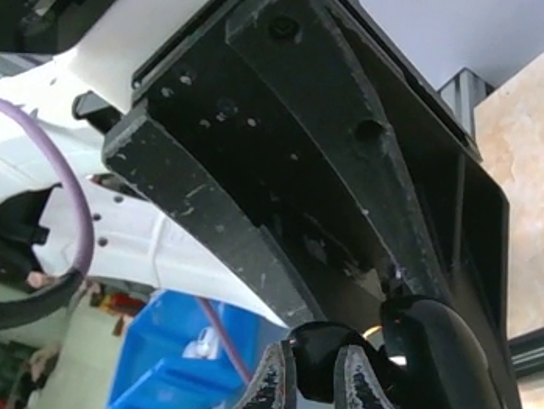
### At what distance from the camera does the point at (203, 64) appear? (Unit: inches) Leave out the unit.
7

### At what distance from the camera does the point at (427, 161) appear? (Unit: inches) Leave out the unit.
8

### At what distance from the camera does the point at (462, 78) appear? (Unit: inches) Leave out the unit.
28

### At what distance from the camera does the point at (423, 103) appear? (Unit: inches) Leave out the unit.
8

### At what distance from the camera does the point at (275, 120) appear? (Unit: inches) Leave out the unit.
8

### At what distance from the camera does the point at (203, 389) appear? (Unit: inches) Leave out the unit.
34

